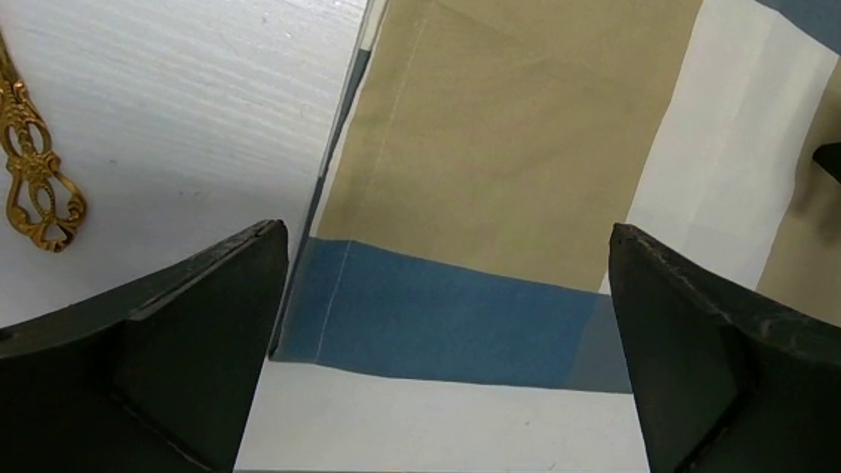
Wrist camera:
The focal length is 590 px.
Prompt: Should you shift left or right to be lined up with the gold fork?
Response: left

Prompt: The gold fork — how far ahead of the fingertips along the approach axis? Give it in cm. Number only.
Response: 5.8

